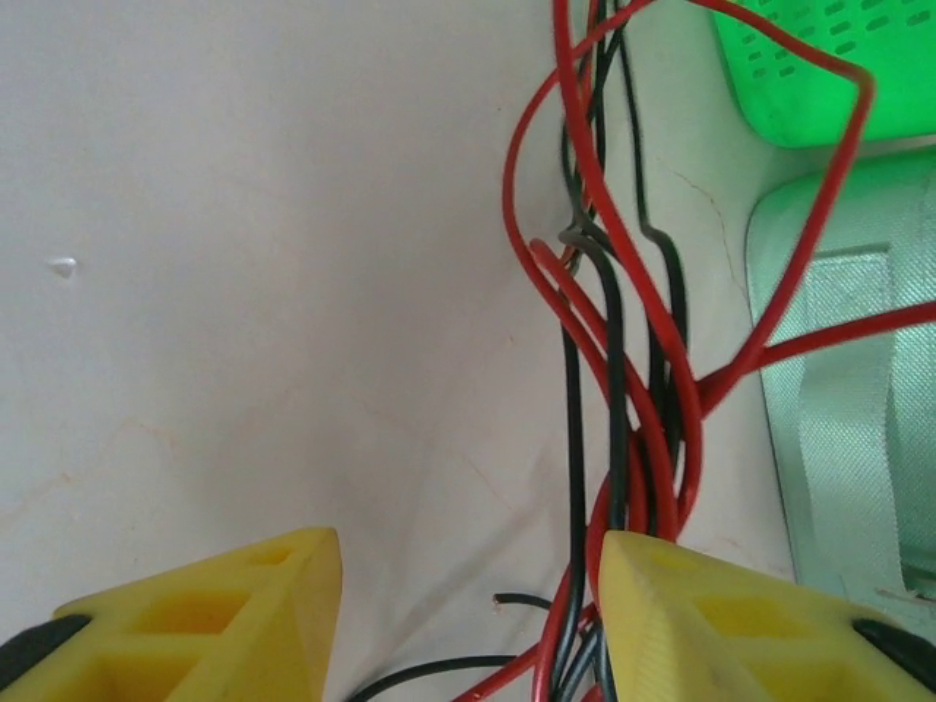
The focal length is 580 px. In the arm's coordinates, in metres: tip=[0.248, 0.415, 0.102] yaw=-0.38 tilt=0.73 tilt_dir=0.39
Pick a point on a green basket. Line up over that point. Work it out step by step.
Green basket: at (794, 103)
Where the gripper would land: (312, 472)
Offset right in the picture ≈ 0.190 m
Offset up in the picture ≈ 0.139 m
Picture right, in the arm's axes = (cos(yaw), sin(yaw)) = (cos(-0.38), sin(-0.38)) = (0.929, -0.371)
Picture up, in the arm's axes = (-sin(yaw), cos(yaw)) = (0.371, 0.929)
Move = offset right * picture right + offset up * picture up = 0.190 * (0.929, -0.371) + 0.139 * (0.371, 0.929) = (0.228, 0.059) m
Goal = tip + move = (0.248, 0.415) + (0.228, 0.059) = (0.476, 0.474) m
Distance to move = sqrt(0.228^2 + 0.059^2) = 0.236 m
Already lined up (within 0.02 m)? 0.236 >= 0.02, so no
